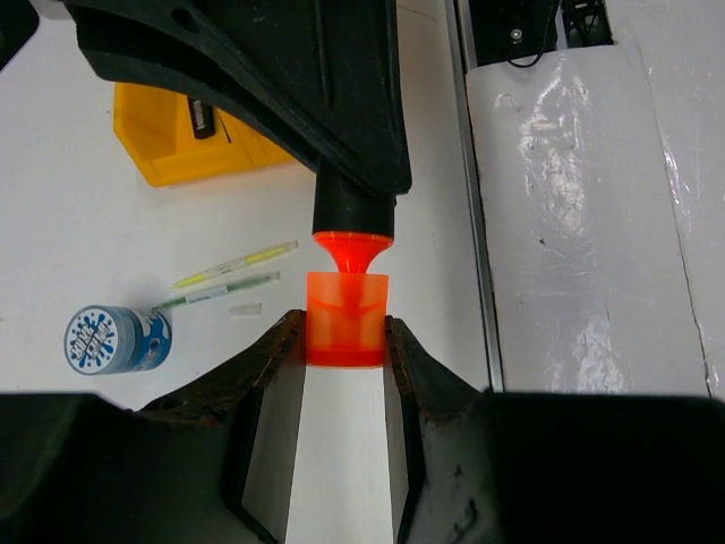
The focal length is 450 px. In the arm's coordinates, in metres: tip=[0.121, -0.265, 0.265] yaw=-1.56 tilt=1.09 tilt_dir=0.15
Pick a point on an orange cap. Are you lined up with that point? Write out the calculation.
Orange cap: at (346, 303)
Where the gripper would land if it went straight down: (344, 325)
Offset right in the picture ≈ 0.004 m
Offset up in the picture ≈ 0.006 m
Picture right, in the arm's axes = (cos(yaw), sin(yaw)) = (cos(-1.56), sin(-1.56)) = (0.011, -1.000)
Picture up, in the arm's axes = (-sin(yaw), cos(yaw)) = (1.000, 0.011)
Move = offset right · picture right + offset up · picture up = 0.004 · (0.011, -1.000) + 0.006 · (1.000, 0.011) = (0.006, -0.004) m
Goal = tip + move = (0.121, -0.265) + (0.006, -0.004) = (0.127, -0.269) m
Distance to move = √(0.006² + (-0.004)²) = 0.007 m
Lined up (within 0.02 m)? 0.007 < 0.02, so yes
